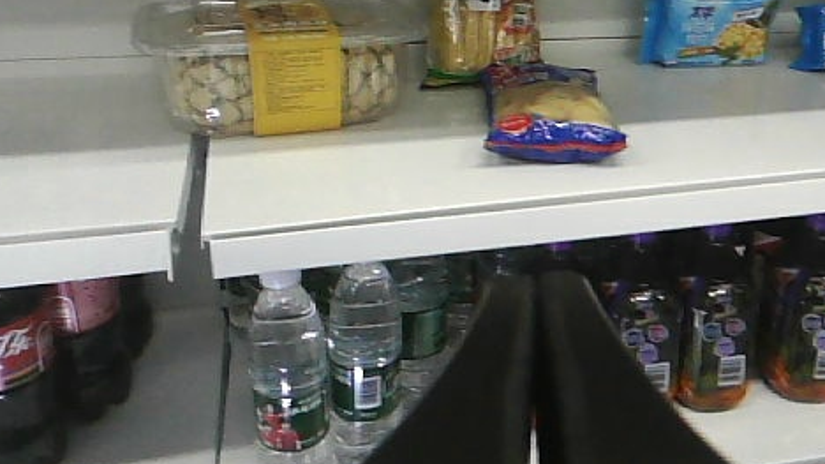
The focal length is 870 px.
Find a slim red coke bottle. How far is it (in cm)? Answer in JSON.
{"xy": [96, 360], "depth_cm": 83.5}
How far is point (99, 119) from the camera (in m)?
0.774
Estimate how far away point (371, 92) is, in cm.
76.5
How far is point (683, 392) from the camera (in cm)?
87.3
